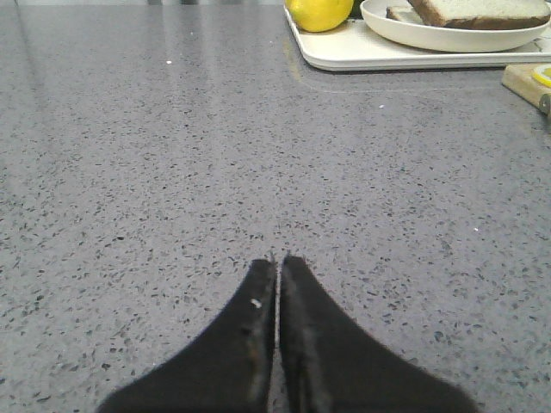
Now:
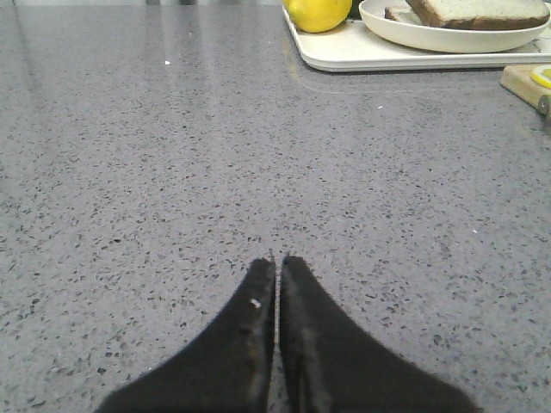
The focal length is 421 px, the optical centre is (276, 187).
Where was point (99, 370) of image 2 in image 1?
[103, 365]
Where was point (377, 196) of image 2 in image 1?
[379, 194]
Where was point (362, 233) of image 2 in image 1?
[363, 231]
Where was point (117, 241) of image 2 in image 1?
[120, 238]
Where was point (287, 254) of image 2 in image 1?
[288, 253]
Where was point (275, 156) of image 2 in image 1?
[277, 154]
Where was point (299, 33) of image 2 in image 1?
[300, 32]
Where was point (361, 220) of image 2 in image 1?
[362, 218]
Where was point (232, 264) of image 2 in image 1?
[234, 262]
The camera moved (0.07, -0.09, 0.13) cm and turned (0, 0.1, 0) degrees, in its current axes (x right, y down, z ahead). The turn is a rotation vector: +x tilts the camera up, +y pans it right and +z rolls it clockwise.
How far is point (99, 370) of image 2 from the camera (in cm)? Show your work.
In image 1: (103, 365)
Lens distortion: small
Without the rotation = (103, 365) rotated by (0, -0.1, 0) degrees = (102, 365)
Shift in y = 365 - 370 = -5 px, too small to triangulate
Depth by eye ~ 14.4 cm
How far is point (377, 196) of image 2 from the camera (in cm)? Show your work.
In image 1: (379, 194)
Lens distortion: small
Without the rotation = (379, 194) rotated by (0, -0.1, 0) degrees = (378, 194)
Shift in y = 194 - 196 = -2 px, too small to triangulate
Depth by eye ~ 22.9 cm
